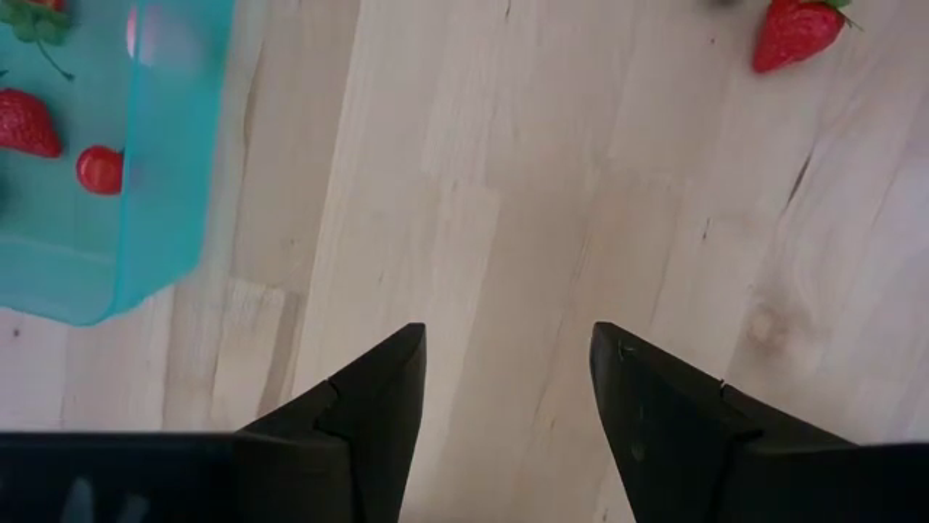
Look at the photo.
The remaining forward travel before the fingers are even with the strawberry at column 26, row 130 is 0.161 meters.
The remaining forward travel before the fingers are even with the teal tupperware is 0.160 meters.
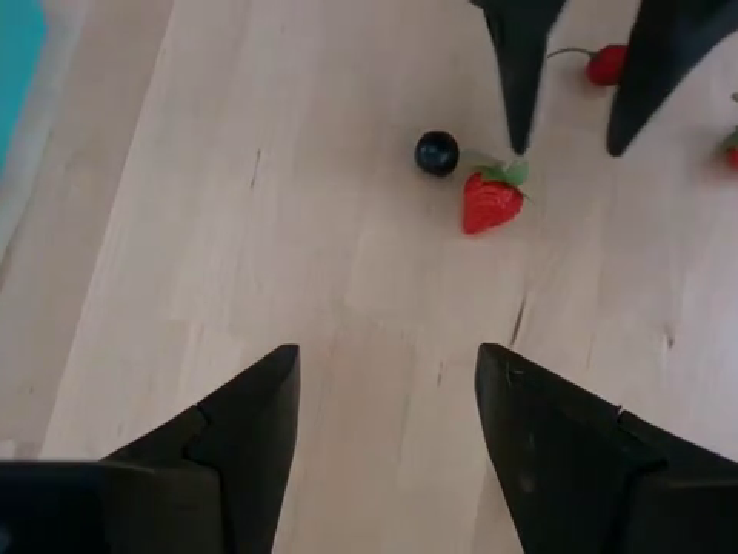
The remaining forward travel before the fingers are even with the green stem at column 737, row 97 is 0.208 meters.
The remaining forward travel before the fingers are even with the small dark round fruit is 0.186 meters.
